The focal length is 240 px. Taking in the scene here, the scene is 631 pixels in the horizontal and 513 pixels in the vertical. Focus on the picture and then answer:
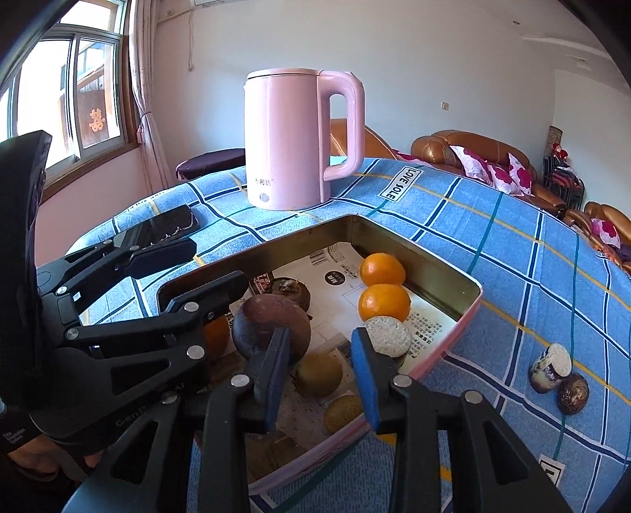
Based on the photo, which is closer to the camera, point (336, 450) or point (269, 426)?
point (269, 426)

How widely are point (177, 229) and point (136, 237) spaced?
0.070 meters

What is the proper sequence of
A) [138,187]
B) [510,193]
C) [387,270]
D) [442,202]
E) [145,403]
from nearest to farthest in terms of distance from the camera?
[145,403] → [387,270] → [442,202] → [138,187] → [510,193]

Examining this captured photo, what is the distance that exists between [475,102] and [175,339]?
3249mm

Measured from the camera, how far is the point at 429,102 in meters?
1.859

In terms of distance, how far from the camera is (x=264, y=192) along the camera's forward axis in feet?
1.119

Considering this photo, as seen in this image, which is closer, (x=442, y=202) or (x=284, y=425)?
(x=284, y=425)

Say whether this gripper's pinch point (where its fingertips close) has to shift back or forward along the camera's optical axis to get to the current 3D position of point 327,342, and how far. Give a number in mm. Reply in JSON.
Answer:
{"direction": "forward", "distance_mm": 42}

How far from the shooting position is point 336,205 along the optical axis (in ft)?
1.171

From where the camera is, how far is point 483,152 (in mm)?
1925

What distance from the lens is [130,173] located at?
4.387ft

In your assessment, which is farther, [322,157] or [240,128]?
[240,128]

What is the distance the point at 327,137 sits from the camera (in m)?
0.317

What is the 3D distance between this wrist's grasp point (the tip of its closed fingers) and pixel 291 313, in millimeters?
23

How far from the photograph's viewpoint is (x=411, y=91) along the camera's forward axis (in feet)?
5.838

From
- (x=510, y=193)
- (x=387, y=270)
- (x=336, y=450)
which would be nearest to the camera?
(x=336, y=450)

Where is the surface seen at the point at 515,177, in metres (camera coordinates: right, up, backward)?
(2.192, 1.045, -1.867)

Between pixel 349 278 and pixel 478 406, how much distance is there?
176mm

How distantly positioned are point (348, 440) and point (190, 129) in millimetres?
2402

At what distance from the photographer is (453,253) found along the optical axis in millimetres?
253

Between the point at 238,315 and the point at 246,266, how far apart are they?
67 mm

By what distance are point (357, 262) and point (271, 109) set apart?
0.236 m

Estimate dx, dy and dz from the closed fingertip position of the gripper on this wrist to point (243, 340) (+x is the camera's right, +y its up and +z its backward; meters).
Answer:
(-0.044, -0.003, -0.001)

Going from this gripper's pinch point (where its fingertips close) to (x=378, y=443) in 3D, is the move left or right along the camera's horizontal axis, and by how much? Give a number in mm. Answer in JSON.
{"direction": "right", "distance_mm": 34}

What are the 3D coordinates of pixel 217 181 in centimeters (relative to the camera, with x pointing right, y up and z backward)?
(-18.4, 16.5, -39.5)

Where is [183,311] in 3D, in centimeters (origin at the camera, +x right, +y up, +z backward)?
(-6.0, -1.8, -9.6)

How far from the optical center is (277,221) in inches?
12.57
